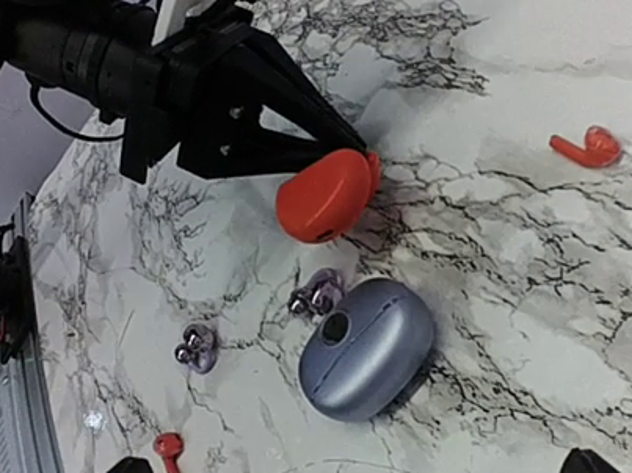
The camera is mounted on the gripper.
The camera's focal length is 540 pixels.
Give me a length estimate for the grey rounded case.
Approximately 0.060 meters.

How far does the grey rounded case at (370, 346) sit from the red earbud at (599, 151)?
Approximately 0.120 meters.

